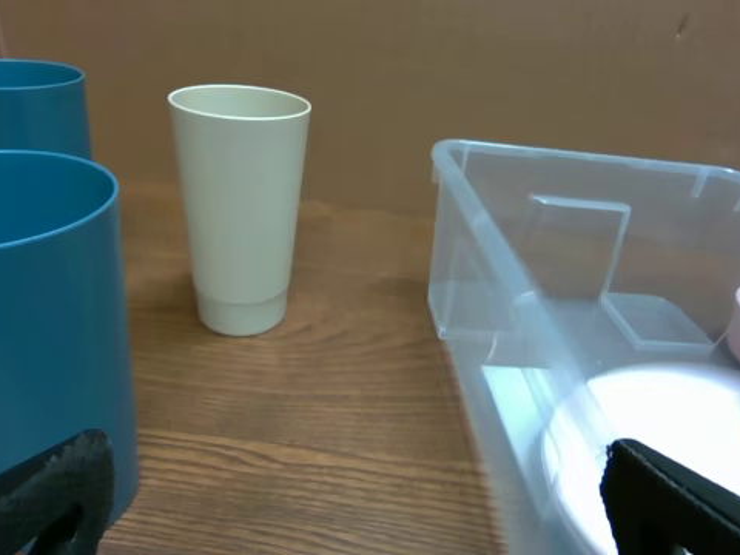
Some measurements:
Prompt: how far r the fingers from the container seen at (598, 248)
Response: Approx. 0.409 metres.

Prompt: What's the along-axis gap between the gripper tips and the blue cup seen at (10, 102)?
Response: Approx. 0.235 metres.

Prompt: Does pointing the jaws straight at the blue cup seen at (10, 102) require an upward or a downward shift in the gripper camera image?
Response: Up.

Prompt: The blue cup seen at (10, 102) sideways from the fingers: how far?
Response: 0.206 metres to the left.

